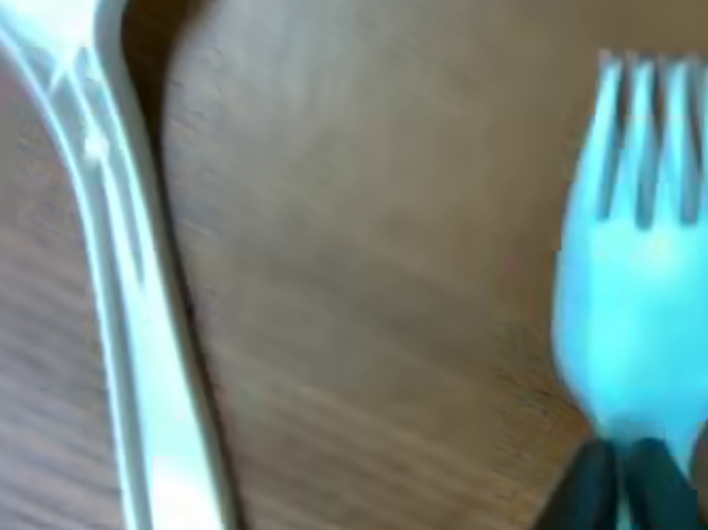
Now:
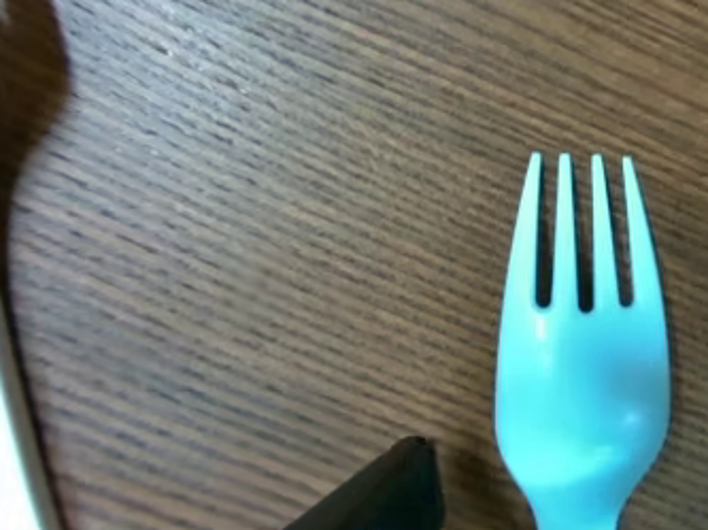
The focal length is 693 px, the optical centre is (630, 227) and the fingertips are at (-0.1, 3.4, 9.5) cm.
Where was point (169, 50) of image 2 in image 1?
out of view
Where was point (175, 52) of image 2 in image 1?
out of view
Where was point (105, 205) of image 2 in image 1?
[253, 83]
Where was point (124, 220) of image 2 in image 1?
[270, 99]
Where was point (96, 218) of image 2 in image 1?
[243, 95]
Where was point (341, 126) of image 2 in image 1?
[479, 15]
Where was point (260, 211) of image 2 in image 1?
[400, 98]
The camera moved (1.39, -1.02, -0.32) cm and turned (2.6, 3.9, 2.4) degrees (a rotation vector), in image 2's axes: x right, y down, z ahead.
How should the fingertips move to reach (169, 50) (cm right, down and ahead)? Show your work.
Match in image 1: out of view, so can't triangulate
Depth by eye: about 9.8 cm
Right of the camera = (x - centre x) * depth / focal length = (169 - 630) * 9.8 / 693 = -6.5 cm
Down from the camera = (y - centre y) * depth / focal length = (50 - 227) * 9.8 / 693 = -2.5 cm
Offset = (right, down, depth) - fingertips = (-6.5, -2.5, 9.8) - (-0.1, 3.4, 9.5) = (-6.4, -5.9, 0.3) cm
Between the fingers? no
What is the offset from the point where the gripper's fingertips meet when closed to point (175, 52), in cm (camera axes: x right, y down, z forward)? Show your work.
Match in image 1: out of view, so can't triangulate
Depth by eye: about 9.8 cm
Right of the camera = (x - centre x) * depth / focal length = (175 - 630) * 9.8 / 693 = -6.4 cm
Down from the camera = (y - centre y) * depth / focal length = (52 - 227) * 9.8 / 693 = -2.5 cm
Offset = (right, down, depth) - fingertips = (-6.4, -2.5, 9.8) - (-0.1, 3.4, 9.5) = (-6.3, -5.9, 0.3) cm
Between the fingers? no
